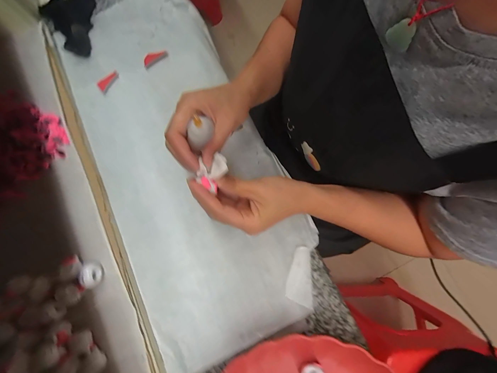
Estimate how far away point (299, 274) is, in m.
0.272
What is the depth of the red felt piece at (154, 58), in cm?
33.6
